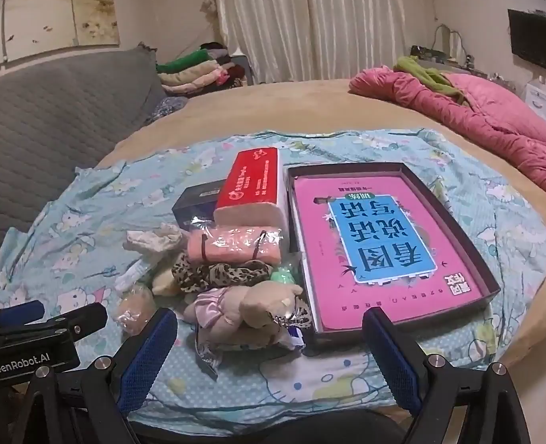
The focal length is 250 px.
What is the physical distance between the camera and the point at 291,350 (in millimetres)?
205

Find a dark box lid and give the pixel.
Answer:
(486,287)

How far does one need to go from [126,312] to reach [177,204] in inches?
6.85

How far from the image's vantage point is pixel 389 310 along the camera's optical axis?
0.223m

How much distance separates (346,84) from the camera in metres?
1.408

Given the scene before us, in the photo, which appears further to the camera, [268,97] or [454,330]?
[268,97]

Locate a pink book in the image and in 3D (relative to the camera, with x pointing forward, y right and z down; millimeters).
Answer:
(379, 243), at (302, 140, 26)

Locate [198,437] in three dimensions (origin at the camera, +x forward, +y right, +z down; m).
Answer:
(0.166, -0.075, 0.211)

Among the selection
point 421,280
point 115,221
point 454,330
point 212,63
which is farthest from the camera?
point 212,63

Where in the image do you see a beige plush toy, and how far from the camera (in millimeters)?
(260, 308), 170 millimeters

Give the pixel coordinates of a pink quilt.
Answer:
(515,128)

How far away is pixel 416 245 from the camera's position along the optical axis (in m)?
0.290

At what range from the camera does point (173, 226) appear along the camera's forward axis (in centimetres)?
28.5

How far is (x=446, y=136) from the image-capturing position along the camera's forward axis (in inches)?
24.39

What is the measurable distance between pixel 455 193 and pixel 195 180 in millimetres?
540

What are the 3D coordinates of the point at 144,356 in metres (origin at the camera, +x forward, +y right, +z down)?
(0.071, -0.048, 0.048)

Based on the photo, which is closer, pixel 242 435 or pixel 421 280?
pixel 242 435

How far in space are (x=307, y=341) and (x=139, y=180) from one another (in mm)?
581

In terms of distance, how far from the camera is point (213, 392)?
0.182 meters

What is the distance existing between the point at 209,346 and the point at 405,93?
112.5cm

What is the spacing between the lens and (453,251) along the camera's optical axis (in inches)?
10.71
